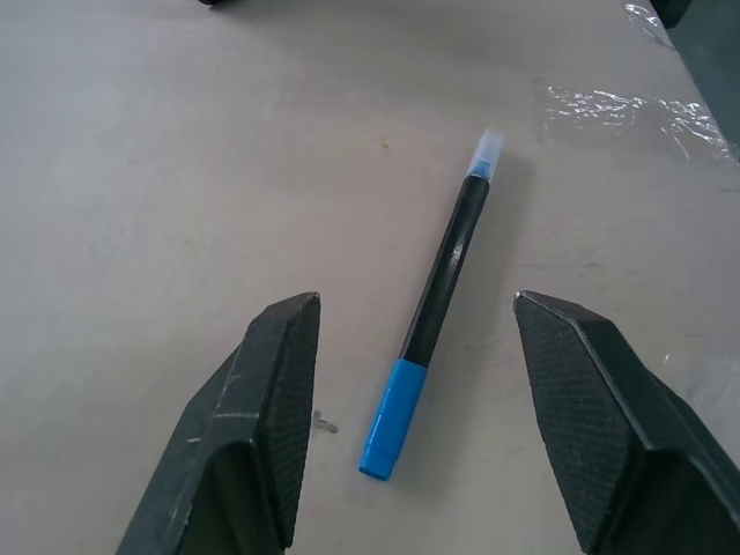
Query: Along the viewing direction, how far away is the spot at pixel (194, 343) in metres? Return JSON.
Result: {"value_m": 0.137}
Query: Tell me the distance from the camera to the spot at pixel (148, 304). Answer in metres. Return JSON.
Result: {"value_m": 0.143}
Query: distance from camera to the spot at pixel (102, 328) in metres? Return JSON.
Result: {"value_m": 0.137}
